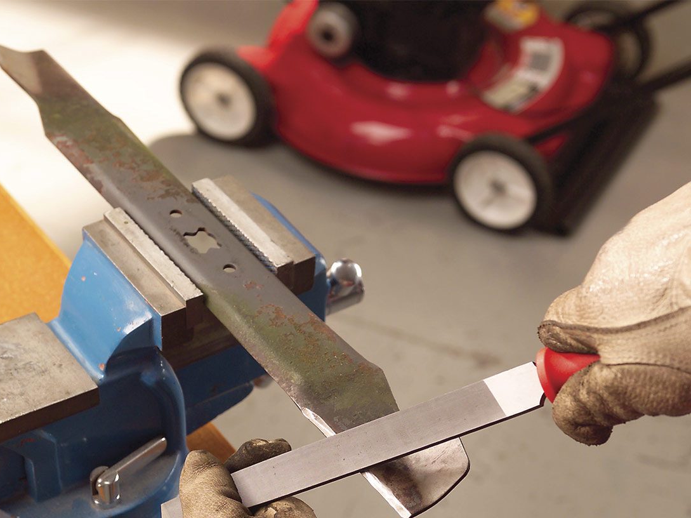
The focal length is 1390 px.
What is the distance between the camera and the red file handle?
Answer: Approx. 82.7 cm
Can you tell me whether the white wheel hub at (495, 190) or the metal file is closer to the camera?
Answer: The metal file
Based on this photo, what's the distance between the white wheel hub at (495, 190) and the red file handle at (559, 368)?
Answer: Approx. 127.1 cm
